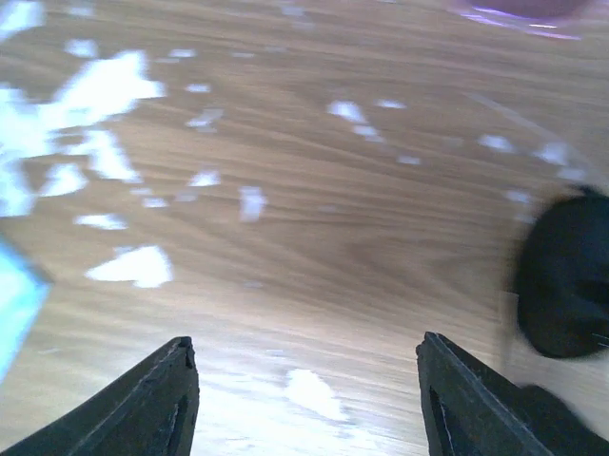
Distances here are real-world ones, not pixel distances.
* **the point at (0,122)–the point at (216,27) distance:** 110 mm
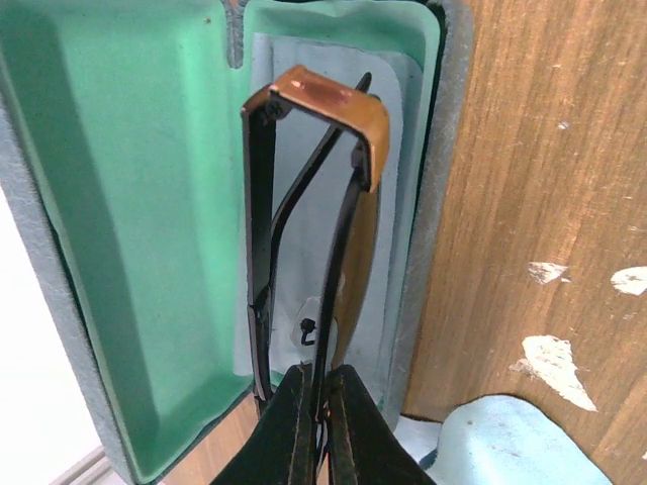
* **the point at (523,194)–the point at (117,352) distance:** 127 mm
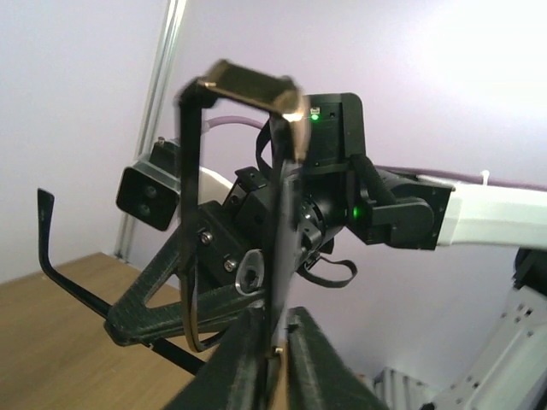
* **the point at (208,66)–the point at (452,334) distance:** 795 mm
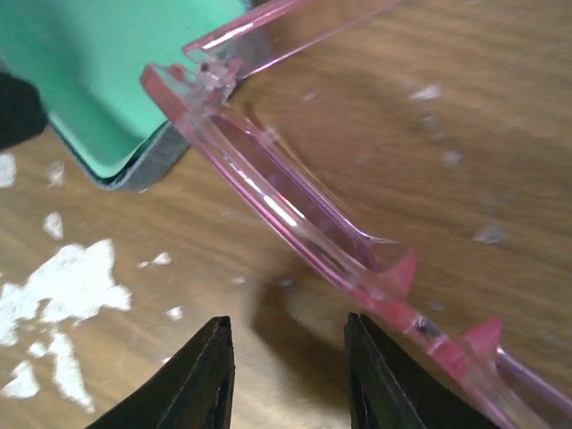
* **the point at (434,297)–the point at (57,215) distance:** 129 mm
